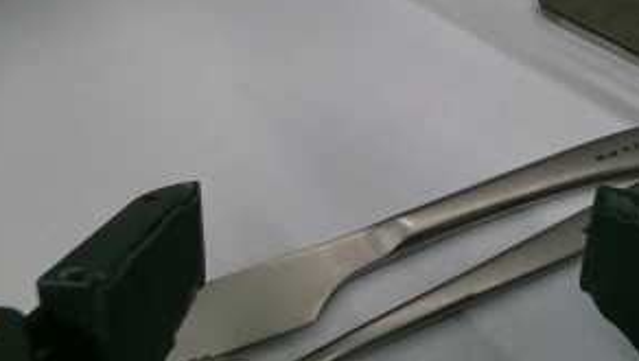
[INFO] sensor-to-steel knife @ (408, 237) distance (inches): 5
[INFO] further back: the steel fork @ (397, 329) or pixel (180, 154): pixel (180, 154)
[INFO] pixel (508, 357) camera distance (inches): 5
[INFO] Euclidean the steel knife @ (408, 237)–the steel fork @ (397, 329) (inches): 1
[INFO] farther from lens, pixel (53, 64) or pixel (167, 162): pixel (53, 64)
